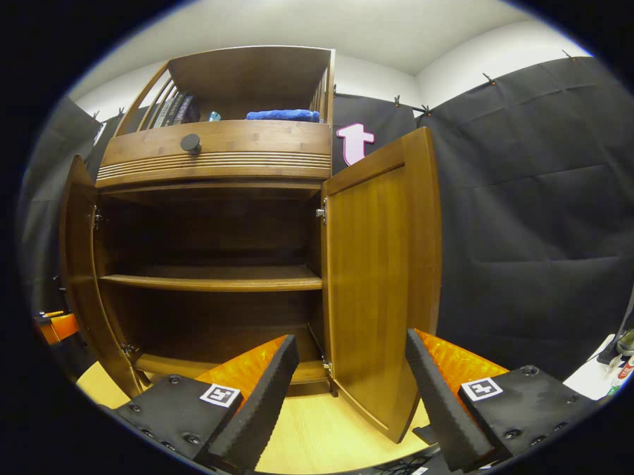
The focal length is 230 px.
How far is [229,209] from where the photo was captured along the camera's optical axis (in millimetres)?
781

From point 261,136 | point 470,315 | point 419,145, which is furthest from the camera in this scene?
point 470,315

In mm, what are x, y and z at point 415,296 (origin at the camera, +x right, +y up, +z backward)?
(98, -69, -203)

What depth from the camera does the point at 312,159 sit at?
436mm

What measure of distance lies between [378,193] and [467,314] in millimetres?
940

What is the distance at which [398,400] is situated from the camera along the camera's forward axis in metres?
0.211

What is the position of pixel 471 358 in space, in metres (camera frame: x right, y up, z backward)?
(0.079, -0.073, -0.080)

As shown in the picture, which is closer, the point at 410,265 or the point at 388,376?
the point at 410,265

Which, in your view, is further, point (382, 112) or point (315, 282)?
point (382, 112)

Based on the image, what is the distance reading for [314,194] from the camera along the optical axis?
559 mm

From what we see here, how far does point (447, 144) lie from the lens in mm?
1003

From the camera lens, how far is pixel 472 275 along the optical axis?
821 mm

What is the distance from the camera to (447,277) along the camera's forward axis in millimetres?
967

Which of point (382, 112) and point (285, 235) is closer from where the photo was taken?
point (285, 235)

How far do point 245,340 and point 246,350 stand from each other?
0.249ft

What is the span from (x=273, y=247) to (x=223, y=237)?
0.639 feet

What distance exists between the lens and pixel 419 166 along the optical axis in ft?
0.634

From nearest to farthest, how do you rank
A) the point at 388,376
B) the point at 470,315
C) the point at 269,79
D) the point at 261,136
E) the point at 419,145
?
the point at 419,145 < the point at 388,376 < the point at 261,136 < the point at 269,79 < the point at 470,315

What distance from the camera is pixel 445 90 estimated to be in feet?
4.715

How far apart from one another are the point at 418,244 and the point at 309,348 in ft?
2.047

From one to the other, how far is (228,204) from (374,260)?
0.665 m

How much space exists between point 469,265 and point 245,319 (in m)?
1.012

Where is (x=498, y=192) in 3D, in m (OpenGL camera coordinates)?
(0.769, 0.226, -0.712)
